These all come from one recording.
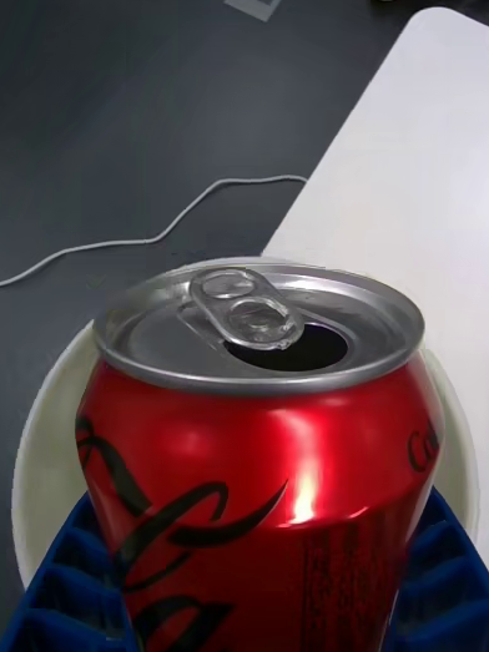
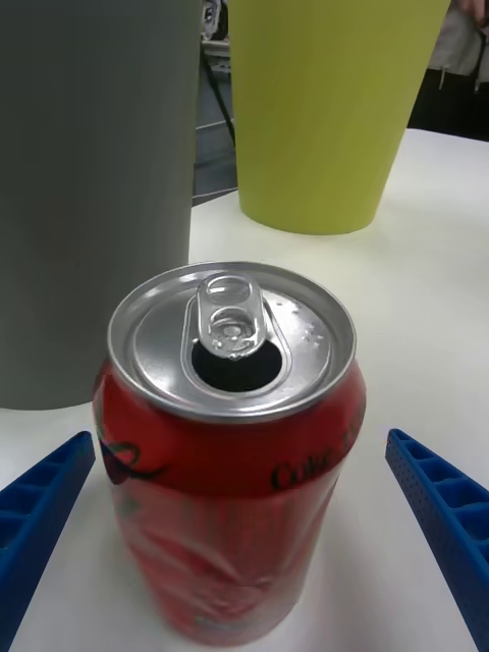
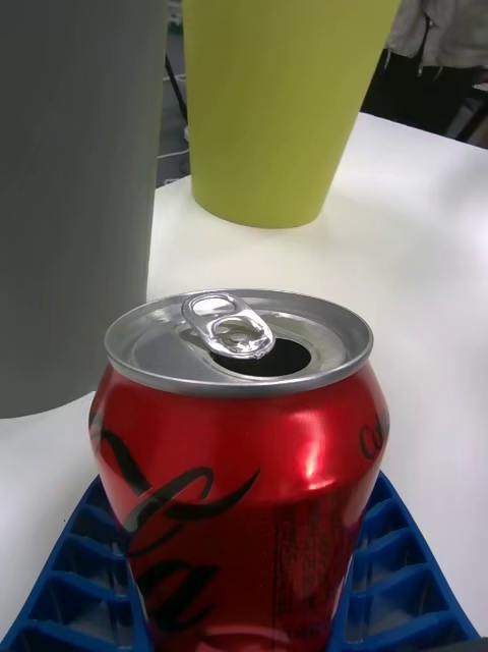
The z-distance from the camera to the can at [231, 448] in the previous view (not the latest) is 0.07 meters.
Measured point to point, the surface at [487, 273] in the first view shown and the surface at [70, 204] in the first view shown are 1.18 meters apart.
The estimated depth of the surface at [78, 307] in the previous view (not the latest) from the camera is 0.19 meters.
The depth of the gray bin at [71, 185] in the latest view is 0.16 meters.
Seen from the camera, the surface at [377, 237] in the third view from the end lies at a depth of 0.50 meters.
